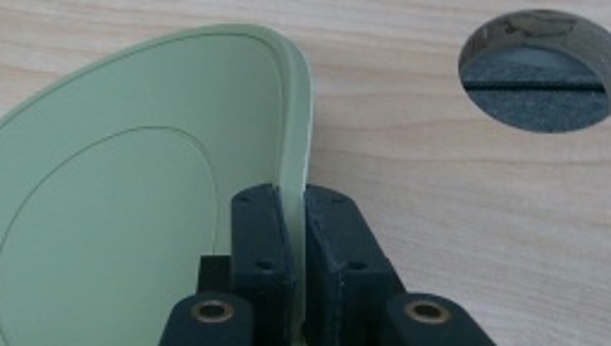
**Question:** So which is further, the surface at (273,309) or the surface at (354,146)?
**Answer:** surface at (354,146)

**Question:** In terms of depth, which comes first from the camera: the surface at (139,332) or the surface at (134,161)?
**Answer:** surface at (139,332)

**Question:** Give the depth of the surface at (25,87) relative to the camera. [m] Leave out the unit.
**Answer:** 0.199

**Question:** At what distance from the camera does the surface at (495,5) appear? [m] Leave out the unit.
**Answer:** 0.192

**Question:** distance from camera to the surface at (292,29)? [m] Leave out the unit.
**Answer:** 0.197

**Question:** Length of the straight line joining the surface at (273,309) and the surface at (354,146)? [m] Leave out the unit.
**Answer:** 0.101

